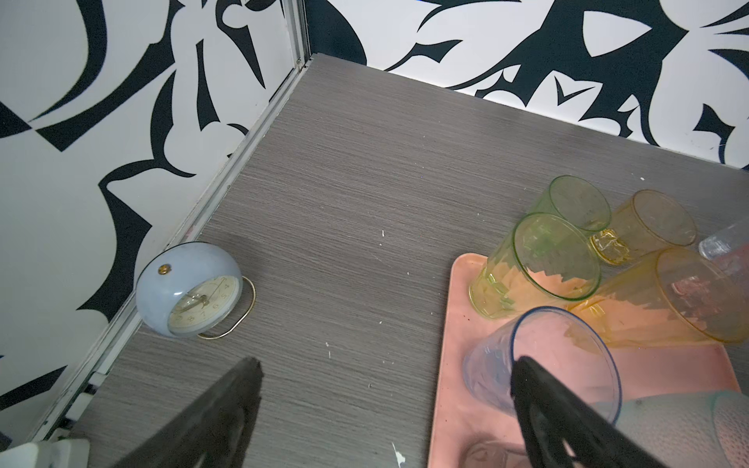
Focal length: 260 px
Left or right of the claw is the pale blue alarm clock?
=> Left.
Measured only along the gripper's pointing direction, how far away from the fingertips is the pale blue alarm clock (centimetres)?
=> 13.4 cm.
